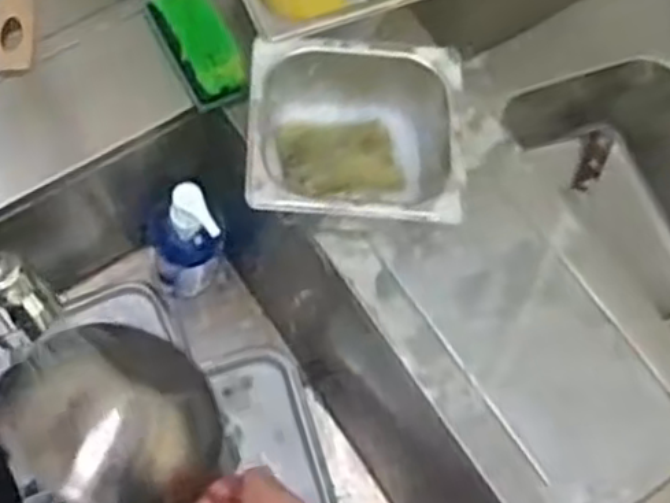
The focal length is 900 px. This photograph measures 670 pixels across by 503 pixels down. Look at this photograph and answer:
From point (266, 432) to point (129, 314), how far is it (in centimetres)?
21.4

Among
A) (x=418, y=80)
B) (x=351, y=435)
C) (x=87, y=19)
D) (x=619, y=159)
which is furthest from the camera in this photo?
(x=619, y=159)

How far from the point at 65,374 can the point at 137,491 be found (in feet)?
0.34

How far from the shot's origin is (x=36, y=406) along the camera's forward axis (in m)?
0.64

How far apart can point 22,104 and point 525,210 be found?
1.741 feet

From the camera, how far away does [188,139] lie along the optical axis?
0.95m

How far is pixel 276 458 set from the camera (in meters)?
0.99

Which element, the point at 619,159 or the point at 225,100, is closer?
the point at 225,100

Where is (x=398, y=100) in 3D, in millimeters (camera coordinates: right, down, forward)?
(52, -137, 835)

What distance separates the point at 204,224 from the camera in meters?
0.89

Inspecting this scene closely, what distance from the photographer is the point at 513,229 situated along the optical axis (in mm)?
865

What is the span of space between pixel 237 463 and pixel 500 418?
1.093 feet

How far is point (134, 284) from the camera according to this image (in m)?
1.05

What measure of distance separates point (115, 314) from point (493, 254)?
443 mm

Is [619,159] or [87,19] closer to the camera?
[87,19]

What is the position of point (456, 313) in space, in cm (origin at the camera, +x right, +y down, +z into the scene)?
(10.3, 5.4, 83.2)

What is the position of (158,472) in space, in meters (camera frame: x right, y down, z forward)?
(-0.134, 0.167, 0.665)

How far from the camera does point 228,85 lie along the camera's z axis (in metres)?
0.84

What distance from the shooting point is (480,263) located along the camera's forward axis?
0.85 m

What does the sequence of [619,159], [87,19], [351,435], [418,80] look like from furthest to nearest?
[619,159] > [351,435] > [87,19] > [418,80]

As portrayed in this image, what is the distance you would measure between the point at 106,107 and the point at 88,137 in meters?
0.04

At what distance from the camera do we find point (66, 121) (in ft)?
3.21

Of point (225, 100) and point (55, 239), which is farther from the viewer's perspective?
point (55, 239)
